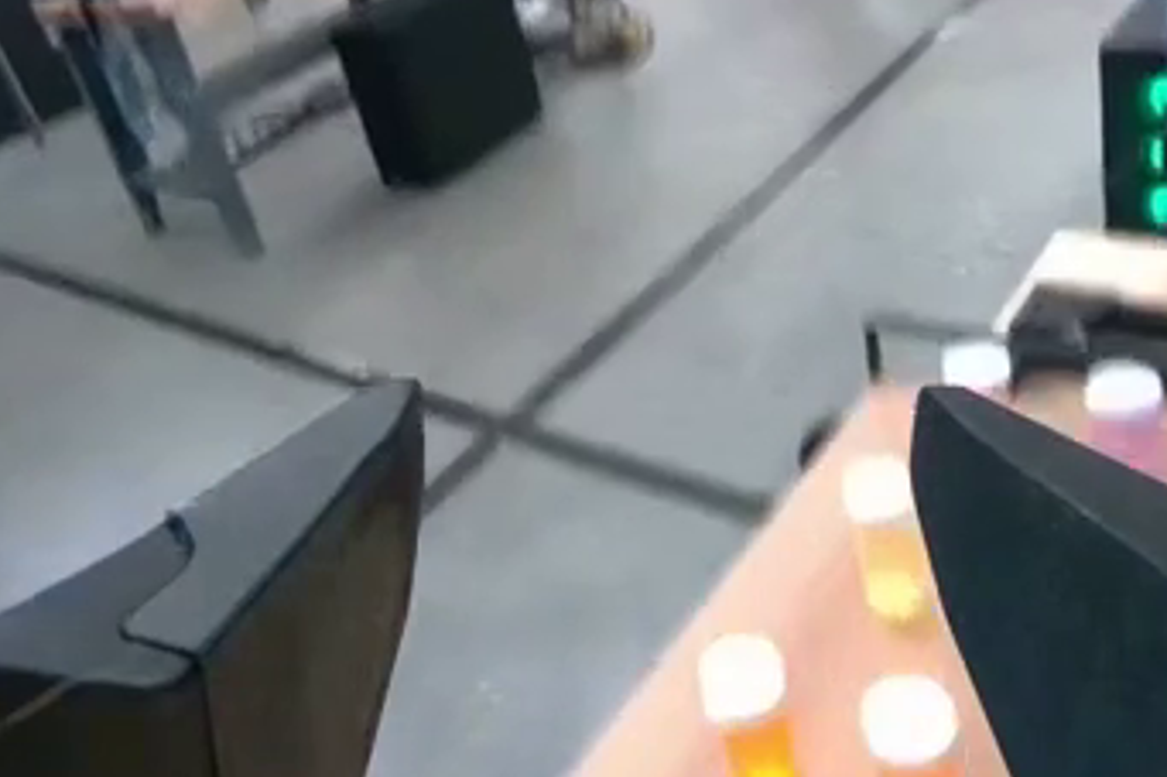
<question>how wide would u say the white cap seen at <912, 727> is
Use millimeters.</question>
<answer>Approximately 27 millimeters.</answer>
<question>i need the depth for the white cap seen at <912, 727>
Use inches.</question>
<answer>Approximately 12.5 inches.</answer>
